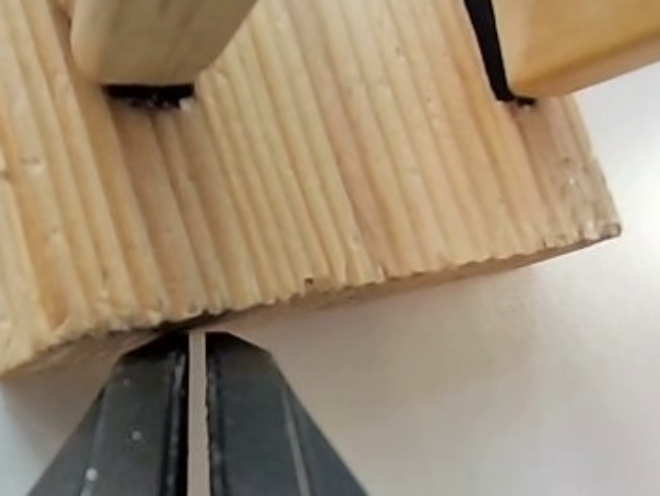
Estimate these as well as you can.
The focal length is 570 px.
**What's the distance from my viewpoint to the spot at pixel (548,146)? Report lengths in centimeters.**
14.3 centimeters

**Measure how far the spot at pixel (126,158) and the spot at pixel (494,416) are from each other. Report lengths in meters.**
0.103 meters

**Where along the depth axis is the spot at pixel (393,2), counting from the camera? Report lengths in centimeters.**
12.6 centimeters

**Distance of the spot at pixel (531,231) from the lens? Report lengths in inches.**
5.2 inches

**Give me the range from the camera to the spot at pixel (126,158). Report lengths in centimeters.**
8.2 centimeters

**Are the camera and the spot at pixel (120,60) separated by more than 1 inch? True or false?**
True

